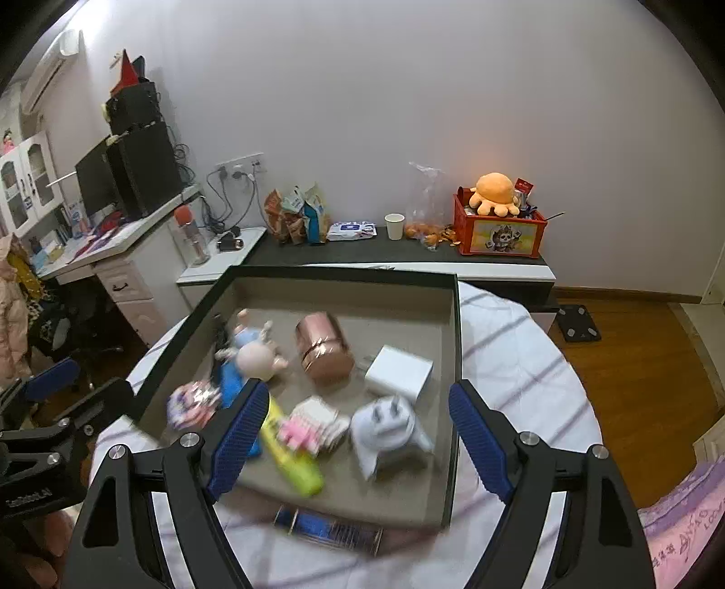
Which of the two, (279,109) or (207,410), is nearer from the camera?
(207,410)

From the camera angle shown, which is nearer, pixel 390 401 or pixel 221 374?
pixel 390 401

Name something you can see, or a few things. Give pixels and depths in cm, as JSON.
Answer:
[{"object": "paper cup", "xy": [394, 225], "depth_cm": 103.7}, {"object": "red box", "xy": [499, 231], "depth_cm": 86.9}, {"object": "dark-rimmed tray", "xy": [456, 344], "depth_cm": 23.1}, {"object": "dark sideboard", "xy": [363, 251], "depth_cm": 103.0}, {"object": "white charger", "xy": [399, 373], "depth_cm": 23.5}, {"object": "white plug adapter", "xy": [390, 428], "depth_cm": 17.2}]

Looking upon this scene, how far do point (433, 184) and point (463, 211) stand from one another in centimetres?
14.1

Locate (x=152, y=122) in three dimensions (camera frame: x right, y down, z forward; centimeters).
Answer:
(-86.9, -79.9, 73.6)

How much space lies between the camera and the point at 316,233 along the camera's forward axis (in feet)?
3.497

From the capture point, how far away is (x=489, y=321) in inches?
11.65

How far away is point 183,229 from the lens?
0.929m

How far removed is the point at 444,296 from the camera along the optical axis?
29.1 cm

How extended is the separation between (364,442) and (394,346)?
0.121 metres

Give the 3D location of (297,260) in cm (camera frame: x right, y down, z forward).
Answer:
(-22.5, -19.0, 103.6)

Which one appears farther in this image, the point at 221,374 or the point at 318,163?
the point at 318,163

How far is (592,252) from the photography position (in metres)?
1.060

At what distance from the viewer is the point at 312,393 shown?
257 mm

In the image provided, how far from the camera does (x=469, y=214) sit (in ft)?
2.922

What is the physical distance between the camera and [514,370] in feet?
0.804

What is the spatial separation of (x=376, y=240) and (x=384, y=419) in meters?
0.974

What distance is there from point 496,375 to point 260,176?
3.854 feet
